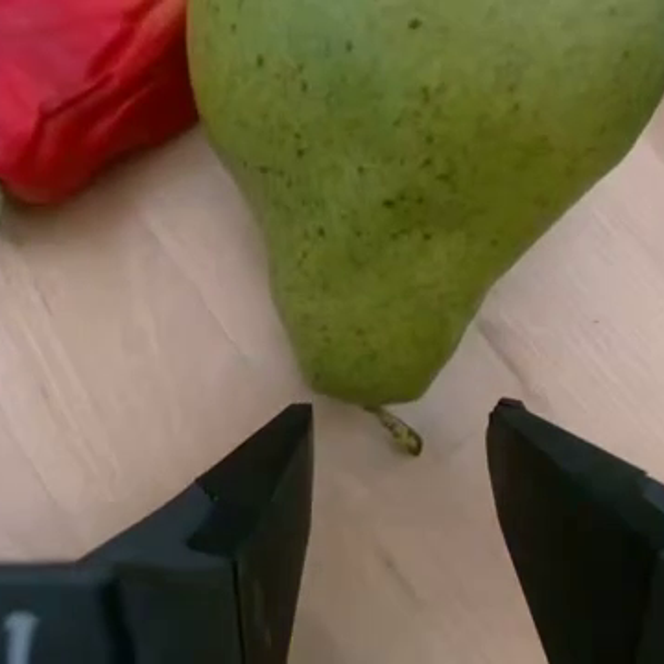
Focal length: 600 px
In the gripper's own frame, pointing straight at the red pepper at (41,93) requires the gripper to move up.
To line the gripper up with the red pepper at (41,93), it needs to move 2.8 in left.
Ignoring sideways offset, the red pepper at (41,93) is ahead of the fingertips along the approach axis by 1.1 in.
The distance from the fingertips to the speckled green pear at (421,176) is 1.8 in.
